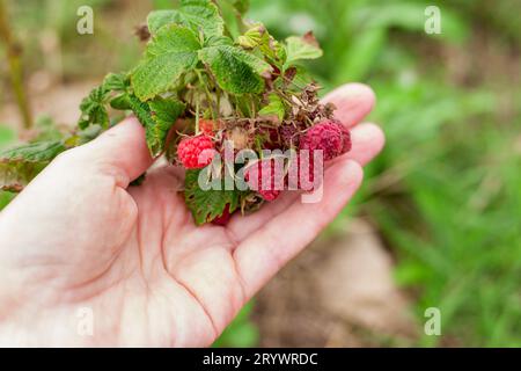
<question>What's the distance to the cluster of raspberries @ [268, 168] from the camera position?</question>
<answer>37.8 cm</answer>
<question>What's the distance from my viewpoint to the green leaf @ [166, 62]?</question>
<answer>36.9 cm</answer>
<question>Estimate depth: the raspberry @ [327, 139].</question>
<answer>37.1 cm</answer>
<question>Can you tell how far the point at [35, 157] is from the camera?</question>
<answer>39.7 cm</answer>
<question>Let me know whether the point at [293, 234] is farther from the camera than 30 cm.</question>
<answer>Yes</answer>
